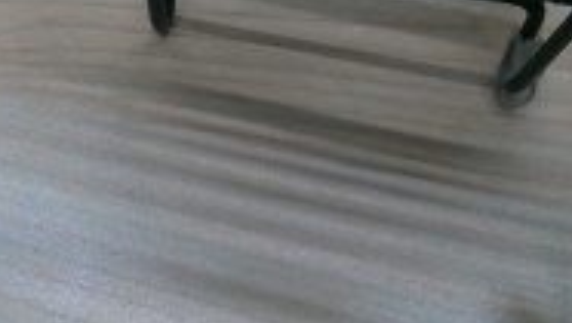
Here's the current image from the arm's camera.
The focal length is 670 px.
- Depth estimate for the point at column 290, row 136, please. Answer in centimeters.
- I'd estimate 11.5 cm.
- How far away from the viewer does the point at column 567, row 1 sit, in centimeters?
- Looks like 9.9 cm.
- Estimate how far from the lens the point at column 278, row 272 is. Answer in centimeters.
- It's roughly 10.2 cm from the lens.
- What is the distance between the camera and the point at column 106, row 16, in centimeters?
- Looks like 12.4 cm.
